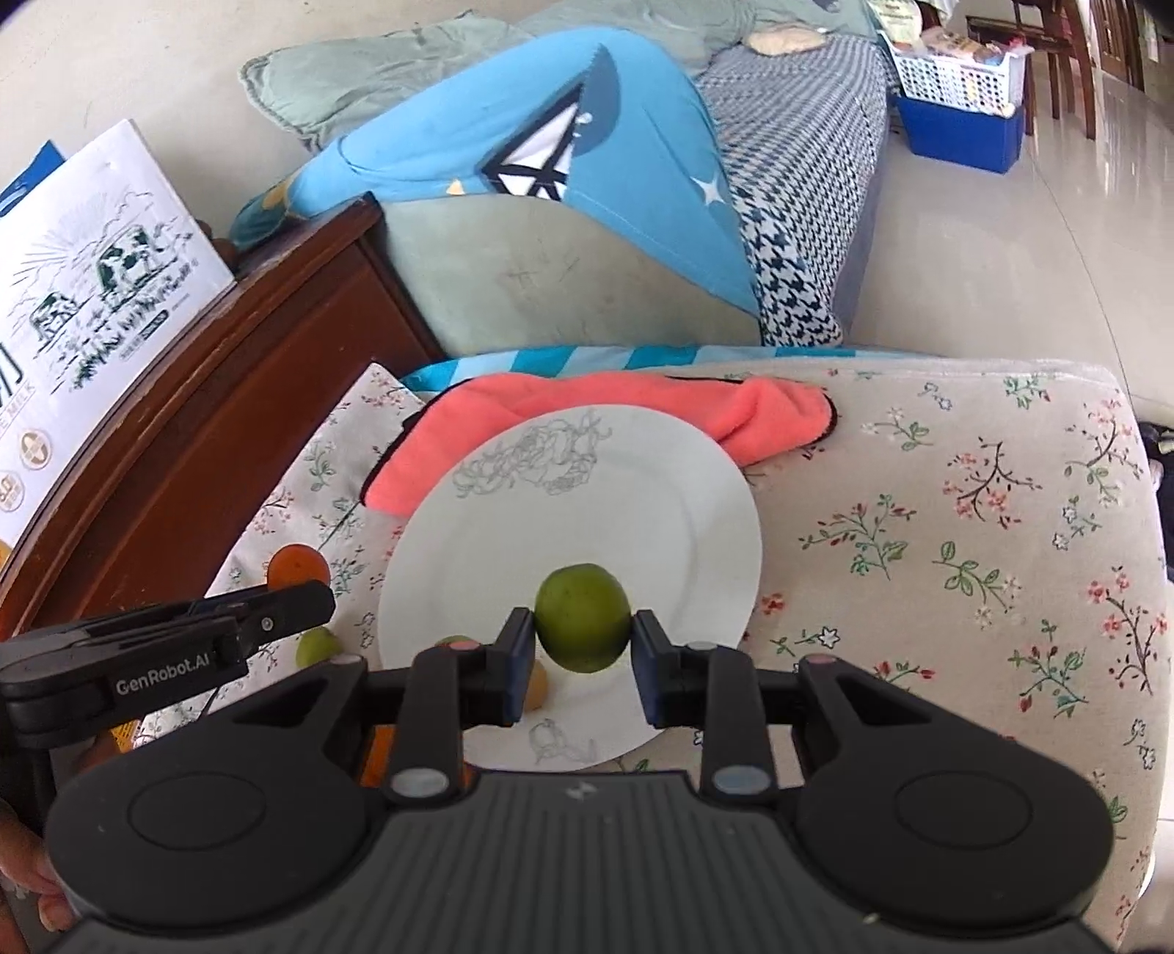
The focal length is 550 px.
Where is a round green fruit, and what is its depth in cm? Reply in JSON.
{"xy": [582, 618], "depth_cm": 13.6}
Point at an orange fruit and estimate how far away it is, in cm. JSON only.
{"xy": [296, 565], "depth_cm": 21.1}
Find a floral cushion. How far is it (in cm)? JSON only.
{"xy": [954, 529], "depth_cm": 21.3}
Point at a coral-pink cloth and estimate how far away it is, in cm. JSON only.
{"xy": [626, 389], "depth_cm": 32.6}
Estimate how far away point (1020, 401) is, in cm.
23.6
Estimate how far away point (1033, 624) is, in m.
0.168
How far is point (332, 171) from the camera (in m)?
0.409
